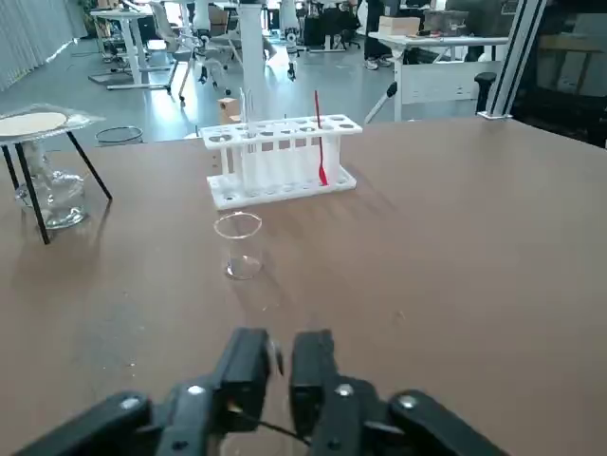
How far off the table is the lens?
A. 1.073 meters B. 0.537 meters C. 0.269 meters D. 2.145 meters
C.
